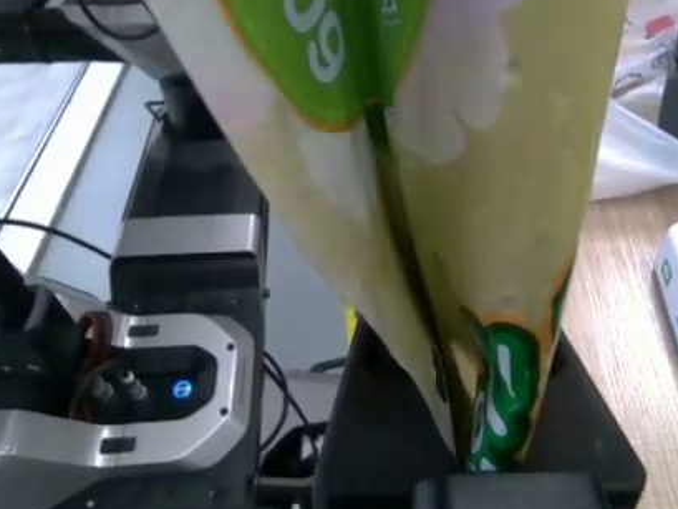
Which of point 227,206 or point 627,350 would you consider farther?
point 227,206

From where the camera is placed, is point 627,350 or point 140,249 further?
point 140,249

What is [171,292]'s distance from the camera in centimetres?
53.3

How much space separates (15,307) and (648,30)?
584mm

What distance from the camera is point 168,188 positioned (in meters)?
0.582

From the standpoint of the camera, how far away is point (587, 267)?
0.442m

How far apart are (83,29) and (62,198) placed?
5.502ft

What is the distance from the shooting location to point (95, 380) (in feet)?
1.451

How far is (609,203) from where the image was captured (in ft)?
1.552

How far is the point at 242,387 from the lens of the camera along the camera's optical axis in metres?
0.468

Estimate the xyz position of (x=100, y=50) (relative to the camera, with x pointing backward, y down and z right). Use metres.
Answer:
(-0.530, -0.194, -0.224)

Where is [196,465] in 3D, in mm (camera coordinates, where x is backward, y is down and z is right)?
(-434, 162, -109)

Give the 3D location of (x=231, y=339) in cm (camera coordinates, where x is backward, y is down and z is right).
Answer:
(-49.0, 7.4, -9.3)

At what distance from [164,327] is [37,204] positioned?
179.6cm

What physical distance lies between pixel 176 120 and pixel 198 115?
0.096 feet

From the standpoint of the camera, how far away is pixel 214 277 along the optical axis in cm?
52.6

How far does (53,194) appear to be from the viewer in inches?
80.70

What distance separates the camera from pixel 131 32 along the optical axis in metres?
0.497

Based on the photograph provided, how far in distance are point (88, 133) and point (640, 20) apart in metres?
2.139

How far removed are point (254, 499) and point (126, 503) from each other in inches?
3.72
